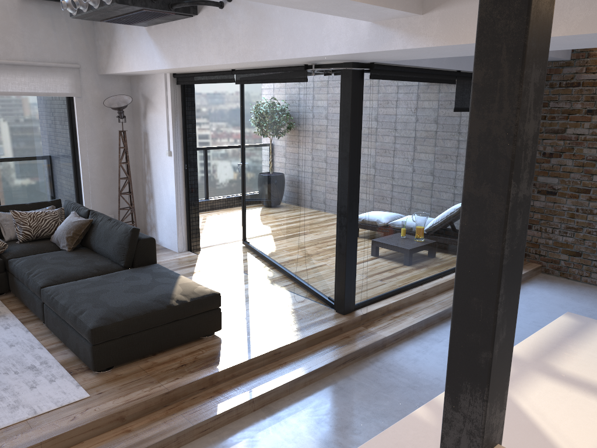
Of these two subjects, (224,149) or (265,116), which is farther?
(224,149)

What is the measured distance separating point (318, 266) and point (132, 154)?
320 centimetres

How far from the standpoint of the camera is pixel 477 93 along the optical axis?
3.24 ft

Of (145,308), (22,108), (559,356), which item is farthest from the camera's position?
(22,108)

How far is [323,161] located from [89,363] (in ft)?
8.00

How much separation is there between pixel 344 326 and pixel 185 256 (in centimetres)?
249

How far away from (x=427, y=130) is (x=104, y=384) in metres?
3.42

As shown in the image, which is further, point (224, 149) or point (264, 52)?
point (224, 149)

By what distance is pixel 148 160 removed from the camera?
20.9ft

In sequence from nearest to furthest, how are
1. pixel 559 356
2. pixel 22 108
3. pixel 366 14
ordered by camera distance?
pixel 559 356
pixel 366 14
pixel 22 108

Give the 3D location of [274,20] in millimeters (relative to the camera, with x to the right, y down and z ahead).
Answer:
(-175, -1524, 3732)

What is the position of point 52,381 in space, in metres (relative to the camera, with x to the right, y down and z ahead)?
(-1.57, 0.95, 3.30)

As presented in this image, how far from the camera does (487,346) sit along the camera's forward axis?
106cm

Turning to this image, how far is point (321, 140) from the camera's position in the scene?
4.51 meters

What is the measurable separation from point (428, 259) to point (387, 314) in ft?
2.90

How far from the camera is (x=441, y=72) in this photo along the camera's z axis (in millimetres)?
4528

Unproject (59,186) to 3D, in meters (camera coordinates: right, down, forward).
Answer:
(-2.84, -0.53, 6.14)

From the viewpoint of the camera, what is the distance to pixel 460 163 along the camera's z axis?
5278mm

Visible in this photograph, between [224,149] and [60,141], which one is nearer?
[60,141]

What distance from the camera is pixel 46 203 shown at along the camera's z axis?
18.3 feet

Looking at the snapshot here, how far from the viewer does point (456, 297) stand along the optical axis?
109 cm

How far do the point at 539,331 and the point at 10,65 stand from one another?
5.65m

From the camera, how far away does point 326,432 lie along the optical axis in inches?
124
